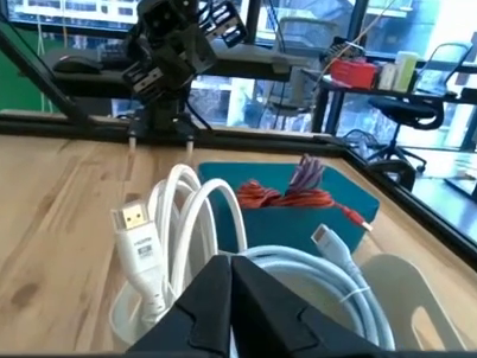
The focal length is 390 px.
how far is the flat plug @ <137, 232> in front of gripper along the direction its pointing Answer: 6 cm.
For alignment with the flat plug @ <137, 232>, what lateral step should the arm take? Answer: Left 4 cm.
